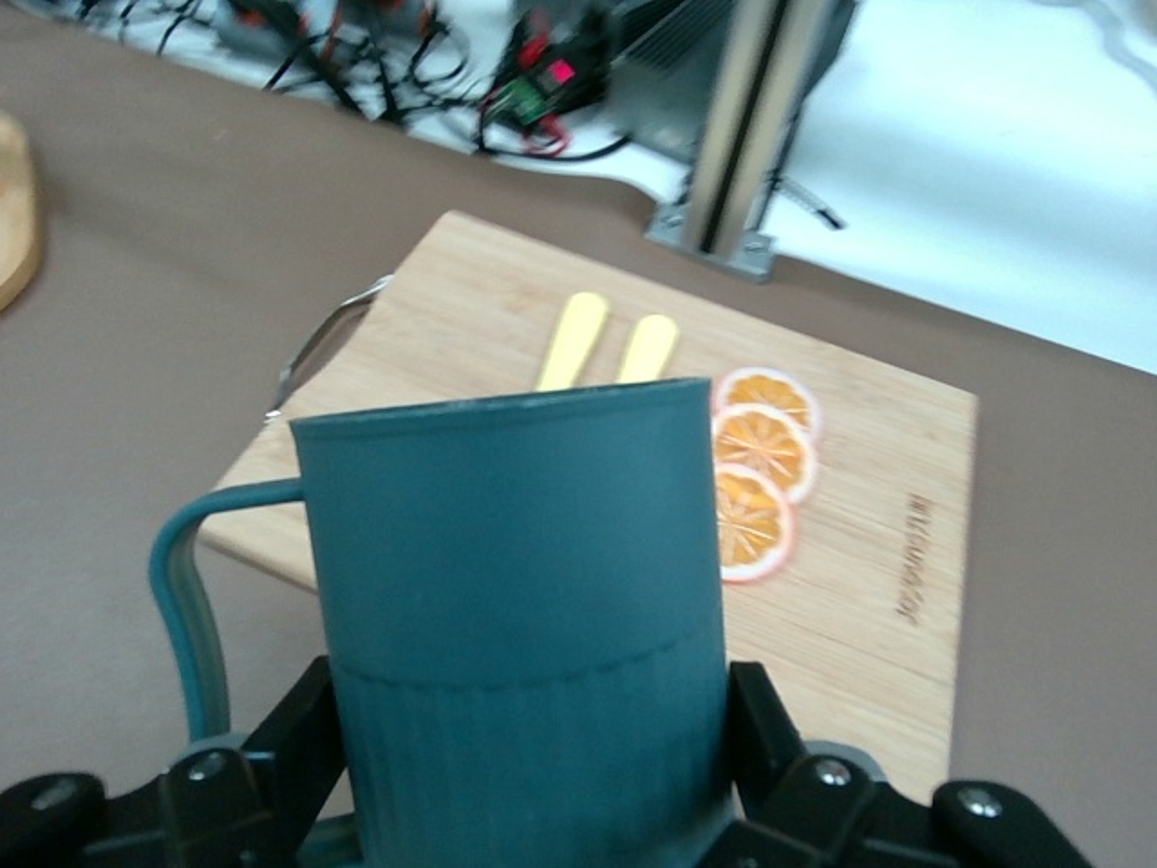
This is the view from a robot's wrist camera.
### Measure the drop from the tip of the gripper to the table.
The tips are 12.4 centimetres up.

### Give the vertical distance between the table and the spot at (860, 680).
It's 1.5 centimetres up.

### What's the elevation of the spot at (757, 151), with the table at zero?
It's 8.8 centimetres up.

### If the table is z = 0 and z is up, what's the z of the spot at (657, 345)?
Its height is 2.4 centimetres.

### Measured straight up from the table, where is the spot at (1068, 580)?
Its height is 0.0 centimetres.

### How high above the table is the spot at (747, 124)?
It's 10.1 centimetres up.

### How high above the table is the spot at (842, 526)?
It's 1.7 centimetres up.

